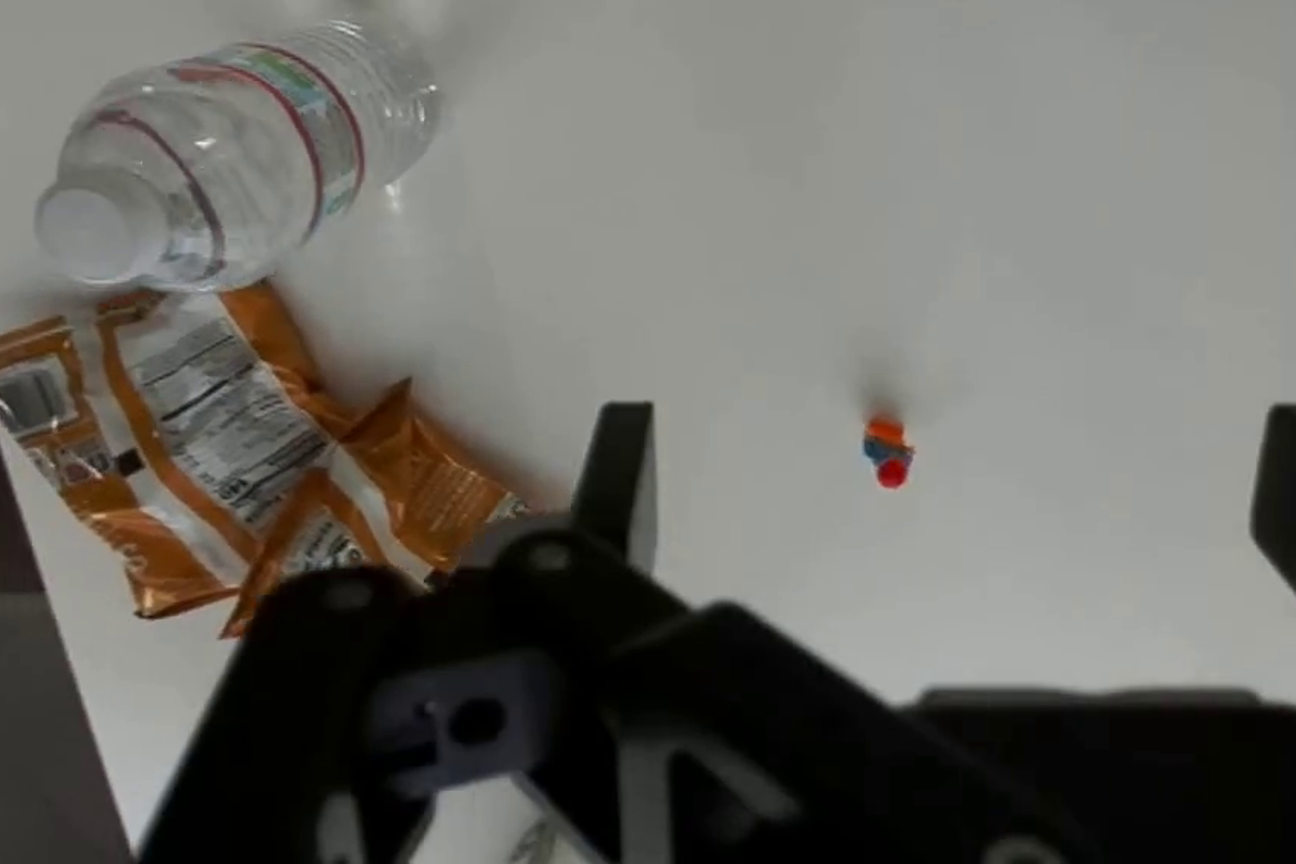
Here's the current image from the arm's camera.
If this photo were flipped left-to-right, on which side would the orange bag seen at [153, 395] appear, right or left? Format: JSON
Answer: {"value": "right"}
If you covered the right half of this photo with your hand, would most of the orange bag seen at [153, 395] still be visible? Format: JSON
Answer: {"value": "yes"}
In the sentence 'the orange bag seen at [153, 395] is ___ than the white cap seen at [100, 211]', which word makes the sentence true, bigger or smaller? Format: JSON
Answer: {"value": "bigger"}
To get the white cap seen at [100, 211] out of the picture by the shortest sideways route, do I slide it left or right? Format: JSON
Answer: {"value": "left"}
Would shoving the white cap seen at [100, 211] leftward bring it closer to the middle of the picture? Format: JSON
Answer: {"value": "no"}
